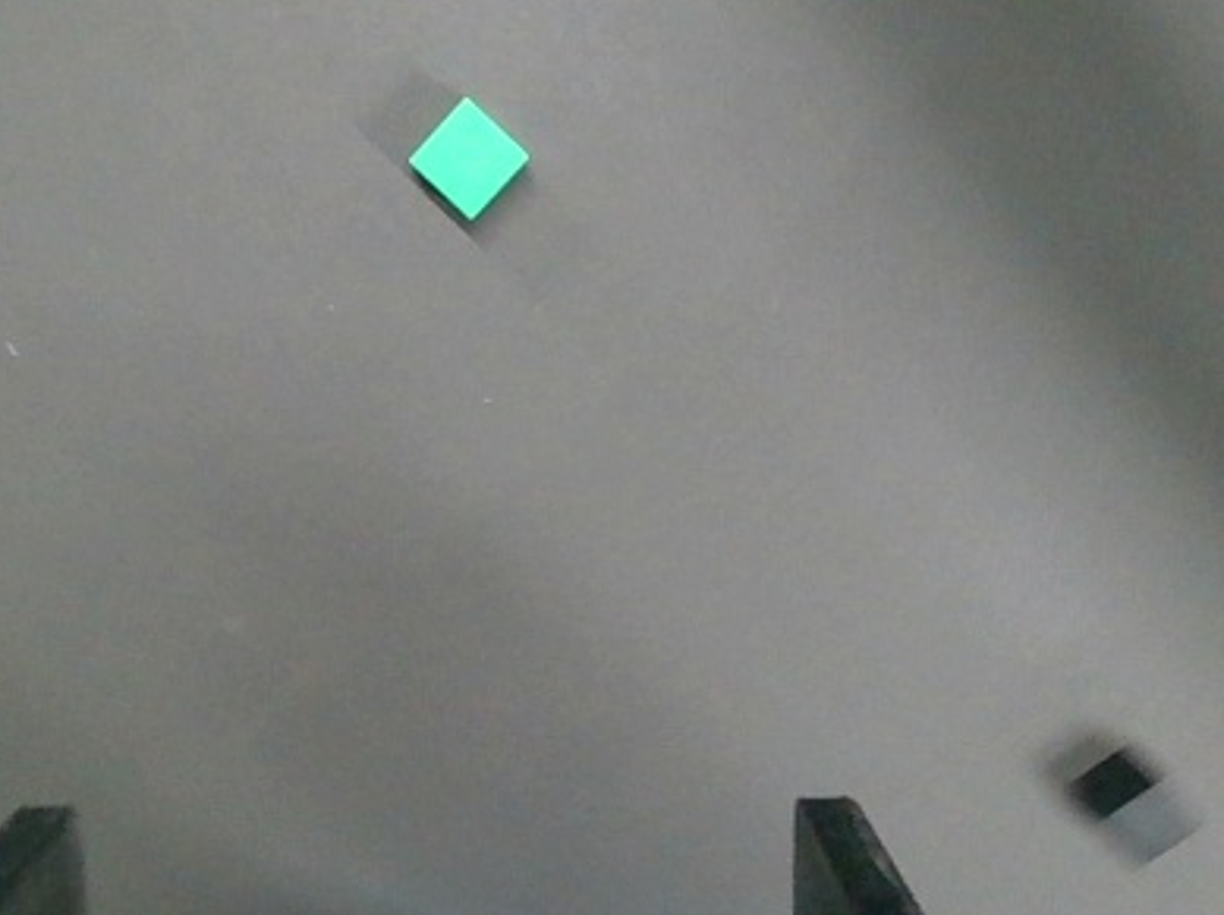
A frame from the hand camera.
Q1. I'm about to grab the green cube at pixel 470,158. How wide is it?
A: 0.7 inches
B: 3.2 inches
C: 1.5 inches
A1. C

